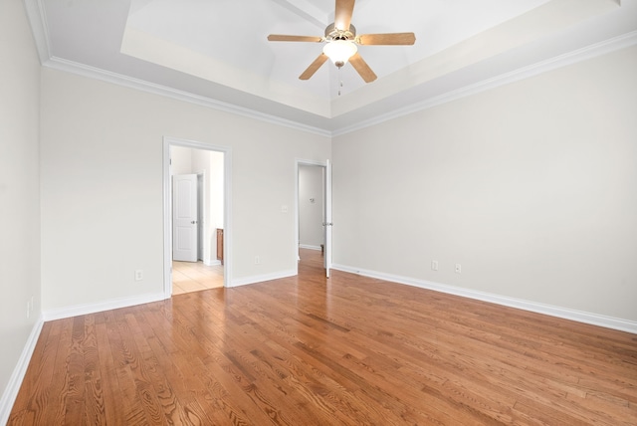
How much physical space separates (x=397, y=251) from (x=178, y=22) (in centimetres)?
426

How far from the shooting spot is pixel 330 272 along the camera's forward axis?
5.44 m

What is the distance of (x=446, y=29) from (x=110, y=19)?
3431mm

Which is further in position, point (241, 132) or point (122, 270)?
point (241, 132)

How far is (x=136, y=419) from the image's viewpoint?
63.3 inches

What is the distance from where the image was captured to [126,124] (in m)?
3.48

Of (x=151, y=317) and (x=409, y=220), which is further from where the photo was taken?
(x=409, y=220)

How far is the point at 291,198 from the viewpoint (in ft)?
17.0

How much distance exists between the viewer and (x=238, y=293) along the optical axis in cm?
407

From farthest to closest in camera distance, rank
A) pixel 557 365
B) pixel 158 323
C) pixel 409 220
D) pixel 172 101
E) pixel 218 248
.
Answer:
pixel 218 248 → pixel 409 220 → pixel 172 101 → pixel 158 323 → pixel 557 365

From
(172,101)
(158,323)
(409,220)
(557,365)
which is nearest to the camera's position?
(557,365)

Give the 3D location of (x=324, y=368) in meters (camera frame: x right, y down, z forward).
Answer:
(0.05, 1.17, 2.12)

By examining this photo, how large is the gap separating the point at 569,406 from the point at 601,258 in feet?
6.38

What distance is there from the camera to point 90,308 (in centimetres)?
324

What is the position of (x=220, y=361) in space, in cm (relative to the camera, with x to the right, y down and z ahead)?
(-77, 117, 222)

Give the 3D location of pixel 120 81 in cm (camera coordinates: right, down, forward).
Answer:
(-240, -160, 343)

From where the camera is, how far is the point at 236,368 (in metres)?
2.12

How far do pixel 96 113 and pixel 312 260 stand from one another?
15.7ft

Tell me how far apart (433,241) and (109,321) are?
4.19 m

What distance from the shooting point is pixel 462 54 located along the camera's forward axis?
129 inches

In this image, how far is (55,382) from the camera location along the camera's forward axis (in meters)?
1.96

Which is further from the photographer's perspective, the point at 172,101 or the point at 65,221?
the point at 172,101

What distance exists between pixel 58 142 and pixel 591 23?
5403mm
